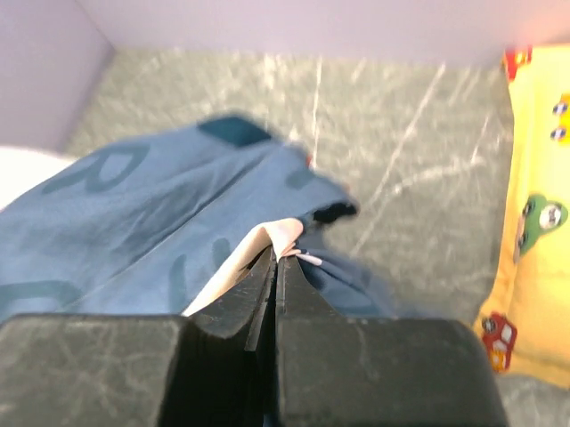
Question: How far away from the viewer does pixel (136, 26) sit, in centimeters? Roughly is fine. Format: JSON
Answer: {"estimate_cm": 80}

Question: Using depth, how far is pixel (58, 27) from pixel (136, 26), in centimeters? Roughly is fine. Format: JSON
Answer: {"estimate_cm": 16}

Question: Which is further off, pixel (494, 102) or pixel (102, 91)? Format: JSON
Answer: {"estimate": "pixel (102, 91)"}

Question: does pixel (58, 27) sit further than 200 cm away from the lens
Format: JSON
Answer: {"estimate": false}

